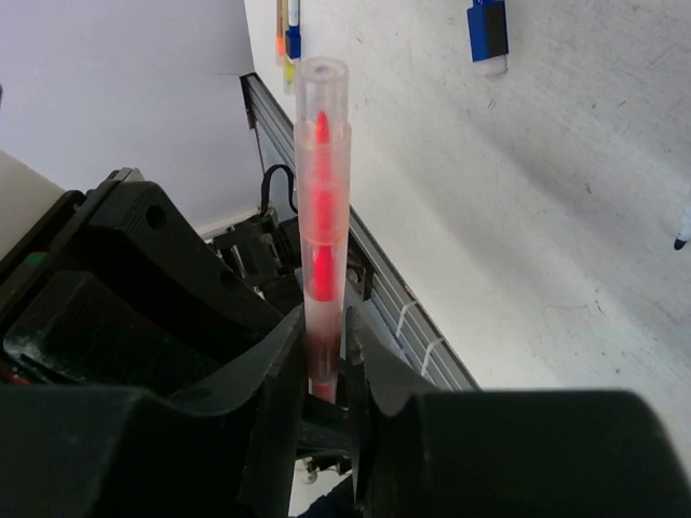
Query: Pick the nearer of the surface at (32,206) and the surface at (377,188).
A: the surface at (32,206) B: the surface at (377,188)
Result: A
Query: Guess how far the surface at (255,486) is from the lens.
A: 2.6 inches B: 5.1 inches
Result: A
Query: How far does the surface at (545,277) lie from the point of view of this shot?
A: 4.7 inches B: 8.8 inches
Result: B
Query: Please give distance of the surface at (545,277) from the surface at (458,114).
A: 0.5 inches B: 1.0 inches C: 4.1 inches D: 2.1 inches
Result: C
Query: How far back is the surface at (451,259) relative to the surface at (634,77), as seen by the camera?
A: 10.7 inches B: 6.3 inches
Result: B
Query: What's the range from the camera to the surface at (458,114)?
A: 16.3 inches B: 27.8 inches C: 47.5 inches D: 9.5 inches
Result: D
